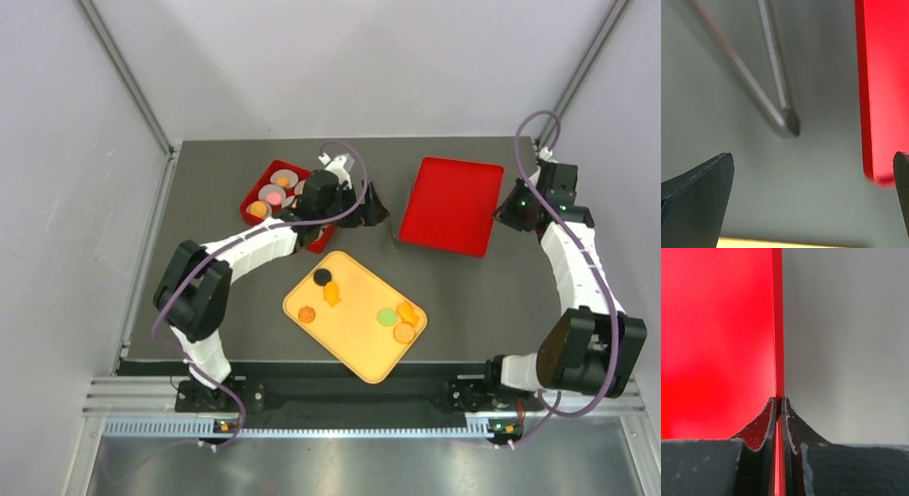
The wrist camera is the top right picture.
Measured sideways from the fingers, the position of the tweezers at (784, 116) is 3.1 centimeters left.
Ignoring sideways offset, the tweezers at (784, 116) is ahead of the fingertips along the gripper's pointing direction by 12.2 centimeters.
